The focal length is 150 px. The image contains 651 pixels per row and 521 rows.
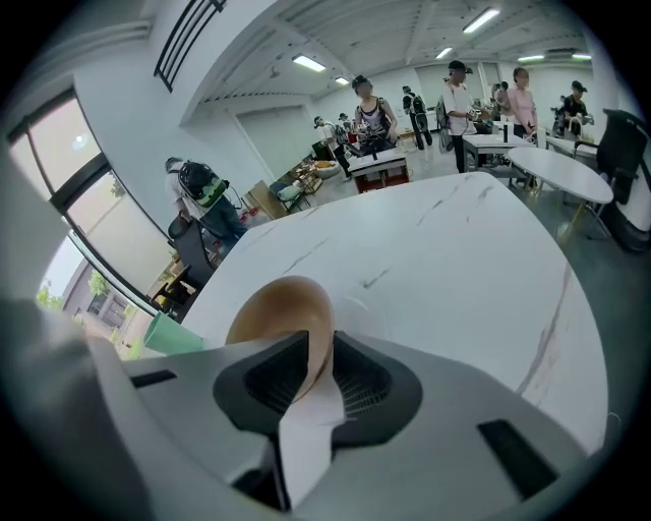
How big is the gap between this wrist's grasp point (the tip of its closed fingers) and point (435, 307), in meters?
0.11

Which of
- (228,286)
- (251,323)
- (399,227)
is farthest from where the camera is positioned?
(228,286)

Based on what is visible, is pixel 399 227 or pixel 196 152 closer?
pixel 399 227

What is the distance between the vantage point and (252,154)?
9.051ft

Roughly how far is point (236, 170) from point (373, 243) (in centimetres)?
328.7

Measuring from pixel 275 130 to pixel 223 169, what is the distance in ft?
7.39

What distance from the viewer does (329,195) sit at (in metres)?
3.28

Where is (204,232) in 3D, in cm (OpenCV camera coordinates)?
(-156.9, -31.6, 171.8)

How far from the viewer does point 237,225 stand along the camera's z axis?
1.61 m

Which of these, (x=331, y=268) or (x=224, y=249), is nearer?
(x=331, y=268)

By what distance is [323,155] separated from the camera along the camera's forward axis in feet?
15.30

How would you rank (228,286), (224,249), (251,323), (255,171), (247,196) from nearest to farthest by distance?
(251,323)
(228,286)
(224,249)
(247,196)
(255,171)

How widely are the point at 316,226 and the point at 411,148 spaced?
5.01 metres

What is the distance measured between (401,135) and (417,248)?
5.84 meters

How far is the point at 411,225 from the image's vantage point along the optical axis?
0.20 metres

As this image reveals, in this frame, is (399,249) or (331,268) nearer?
(399,249)

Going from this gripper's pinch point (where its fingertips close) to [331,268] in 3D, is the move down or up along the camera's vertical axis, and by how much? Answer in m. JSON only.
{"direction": "up", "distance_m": 0.036}

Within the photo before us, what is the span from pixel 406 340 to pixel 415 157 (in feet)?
13.89

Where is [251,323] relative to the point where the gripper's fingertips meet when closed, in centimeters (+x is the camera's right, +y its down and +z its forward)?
(-6.1, 1.0, 2.5)

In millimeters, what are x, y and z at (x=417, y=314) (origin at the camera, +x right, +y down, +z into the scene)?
(88, 55, 125)

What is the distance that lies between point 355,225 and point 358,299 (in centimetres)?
14.2

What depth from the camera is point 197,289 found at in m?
0.93

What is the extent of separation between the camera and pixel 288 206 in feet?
11.50

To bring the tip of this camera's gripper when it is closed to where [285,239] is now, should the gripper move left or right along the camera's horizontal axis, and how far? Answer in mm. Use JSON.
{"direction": "left", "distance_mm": 82}

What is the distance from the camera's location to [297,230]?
34.8cm

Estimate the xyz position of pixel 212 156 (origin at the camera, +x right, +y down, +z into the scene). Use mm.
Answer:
(-1955, -1757, 2045)

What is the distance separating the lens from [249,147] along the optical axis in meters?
2.68
